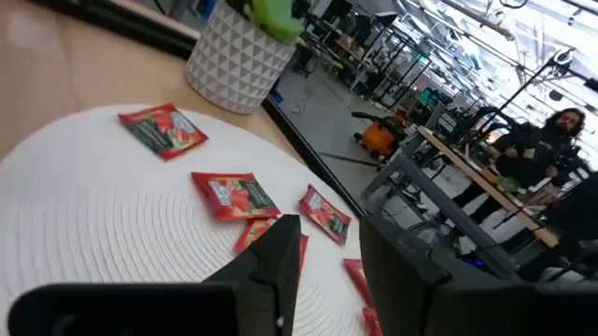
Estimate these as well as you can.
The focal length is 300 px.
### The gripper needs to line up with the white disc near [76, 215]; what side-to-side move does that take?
left by 15.8 centimetres

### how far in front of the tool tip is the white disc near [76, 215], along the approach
roughly 7.6 centimetres

